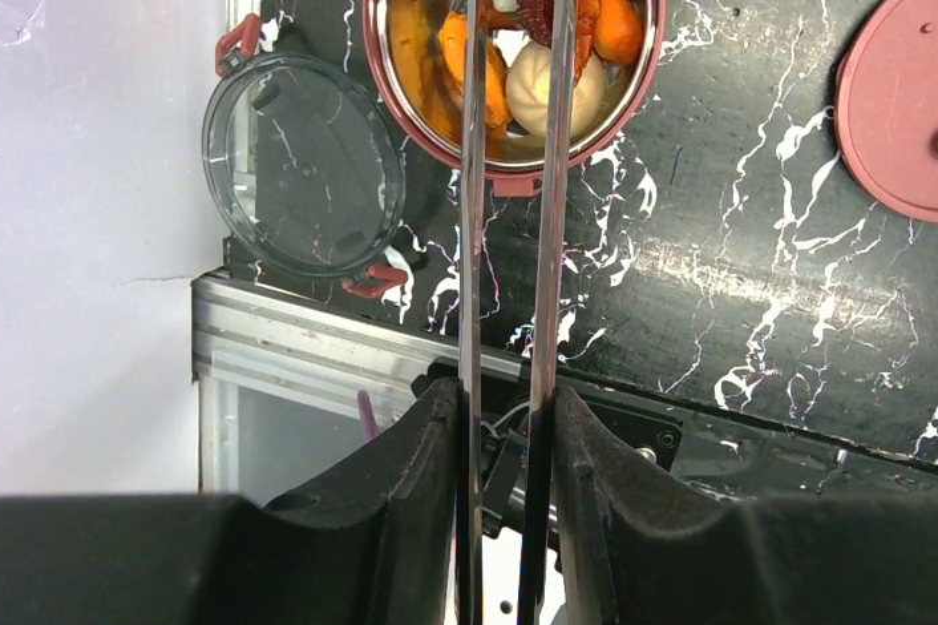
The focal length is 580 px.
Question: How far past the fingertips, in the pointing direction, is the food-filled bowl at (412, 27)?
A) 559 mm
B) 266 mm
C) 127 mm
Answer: B) 266 mm

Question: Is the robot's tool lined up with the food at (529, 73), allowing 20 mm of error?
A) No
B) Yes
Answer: A) No

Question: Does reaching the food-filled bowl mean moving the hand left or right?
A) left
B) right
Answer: A) left

